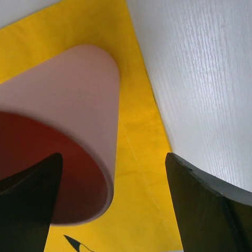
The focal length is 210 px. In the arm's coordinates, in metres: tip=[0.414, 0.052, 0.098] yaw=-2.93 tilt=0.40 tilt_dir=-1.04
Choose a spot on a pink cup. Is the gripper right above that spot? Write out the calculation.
Pink cup: pixel (66, 89)
Spot straight below the gripper: (113, 155)
Offset right in the picture ≈ -0.018 m
Offset up in the picture ≈ 0.057 m
Picture right, in the arm's axes = (cos(yaw), sin(yaw)) = (cos(-2.93), sin(-2.93)) = (-0.978, -0.210)
Picture up, in the arm's axes = (-sin(yaw), cos(yaw)) = (0.210, -0.978)
Move = offset right × picture right + offset up × picture up = -0.018 × (-0.978, -0.210) + 0.057 × (0.210, -0.978) = (0.030, -0.052) m
New position = tip + move = (0.414, 0.052) + (0.030, -0.052) = (0.444, 0.000) m
Distance to move = √(0.030² + (-0.052)²) = 0.060 m
Lined up (within 0.02 m)? 0.060 ≥ 0.02, so no
